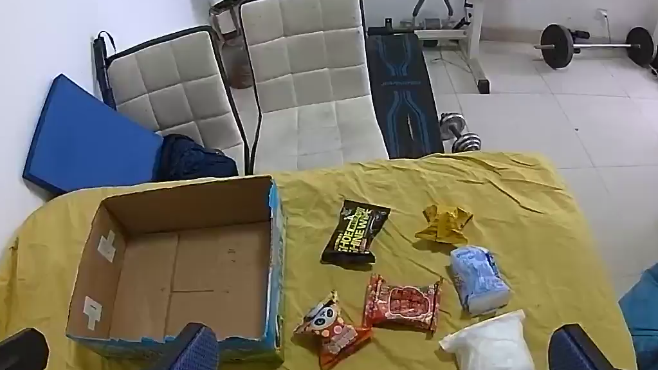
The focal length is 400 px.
Q1. Scanning the picture left to right like English text, which would you reach first, the pale blue pack at x=479, y=279 or the panda snack pack at x=332, y=333?
Options: the panda snack pack | the pale blue pack
A1. the panda snack pack

Q2. Looking from the camera, should the label 'the panda snack pack at x=332, y=333 is on the right of the white pouch' be rejected?
Options: yes | no
A2. yes

Q3. If a robot wrongly reported which side of the pale blue pack at x=479, y=279 the black wipes pack at x=354, y=231 is on, what did it report, left or right?
Options: left | right
A3. right

Q4. Would a hand coming straight in from the left edge of the frame pass the black wipes pack at x=354, y=231's horizontal position before reaching the white pouch's?
Options: no | yes
A4. yes

Q5. Suppose the arm on whichever side of the frame is closer handles the yellow crumpled wrapper. Is that the left-side arm?
Options: yes | no
A5. no

